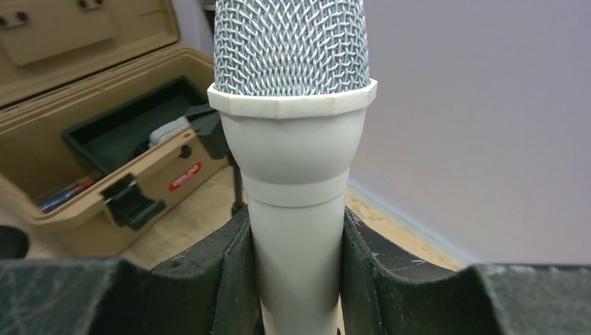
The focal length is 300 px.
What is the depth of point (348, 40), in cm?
7.6
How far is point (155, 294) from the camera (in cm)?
4.8
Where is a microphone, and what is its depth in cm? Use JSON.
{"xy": [292, 90], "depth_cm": 7.5}
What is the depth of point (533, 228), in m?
0.485
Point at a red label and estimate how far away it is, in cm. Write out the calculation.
Pixel: (183, 178)
Opposite edges: (169, 189), (201, 165)
Size in the image = √((201 - 169)² + (189 - 165)²) = 40 px
Physical size ≈ 7.5 cm
Distance from the camera = focal length · physical size / size in the image = 300 · 7.5 / 40 = 56.2 cm
